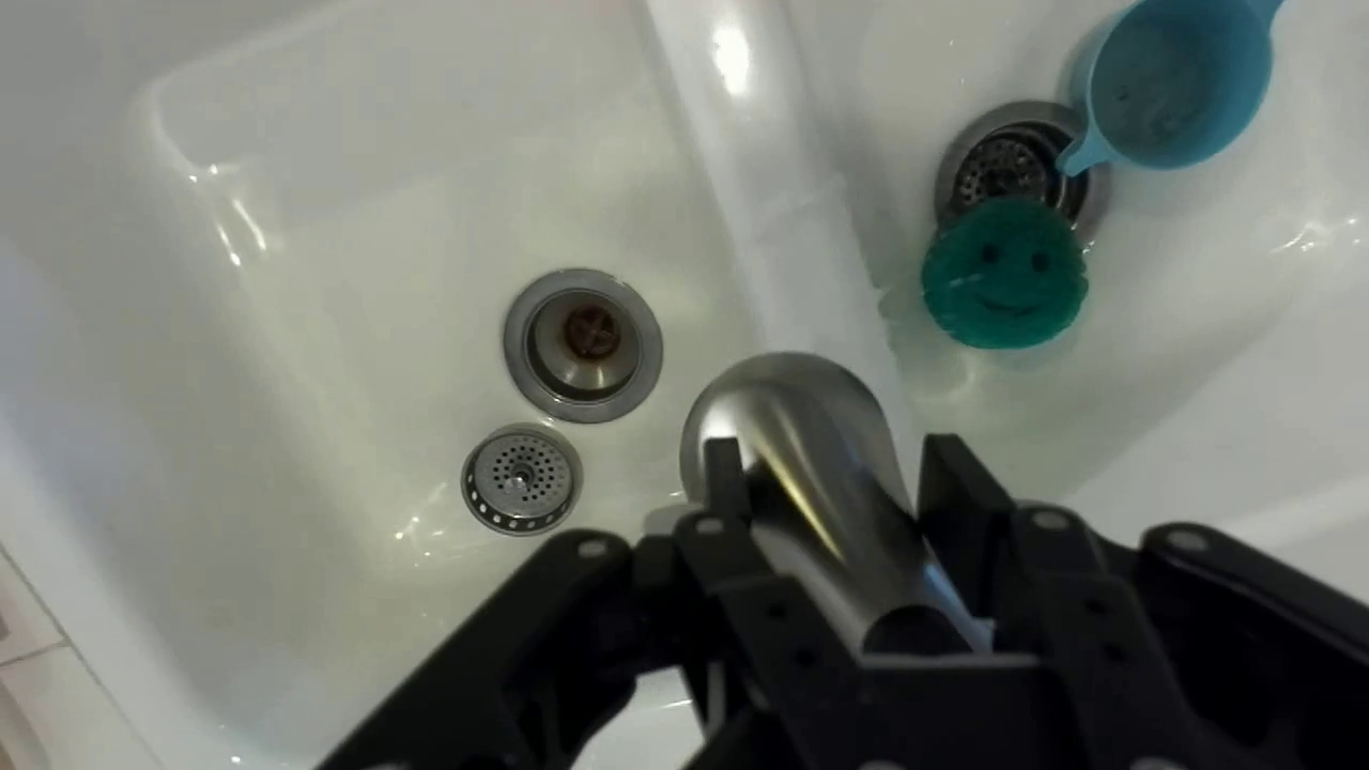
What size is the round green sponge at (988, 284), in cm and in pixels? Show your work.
Real span ≈ 9.9 cm
Endpoints: (931, 313), (1076, 241)
Span in the image = √((1076 − 931)² + (313 − 241)²) = 162 px
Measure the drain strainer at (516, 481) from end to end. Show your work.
Real span ≈ 8.1 cm
Endpoints: (463, 481), (577, 481)
Span in the image = 577 − 463 = 114 px
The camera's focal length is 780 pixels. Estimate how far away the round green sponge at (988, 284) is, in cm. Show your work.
Distance from the camera = focal length × real span / span in the image = 780 × 9.9 / 162 = 47.7 cm
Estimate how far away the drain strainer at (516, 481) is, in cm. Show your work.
Distance from the camera = focal length × real span / span in the image = 780 × 8.1 / 114 = 55.4 cm
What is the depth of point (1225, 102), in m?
0.458
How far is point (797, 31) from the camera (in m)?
0.471
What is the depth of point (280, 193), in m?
0.519
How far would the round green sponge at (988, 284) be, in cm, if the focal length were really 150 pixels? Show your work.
Distance from the camera = focal length × real span / span in the image = 150 × 9.9 / 162 = 9.2 cm
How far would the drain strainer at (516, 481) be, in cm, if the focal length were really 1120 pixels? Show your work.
Distance from the camera = focal length × real span / span in the image = 1120 × 8.1 / 114 = 79.6 cm
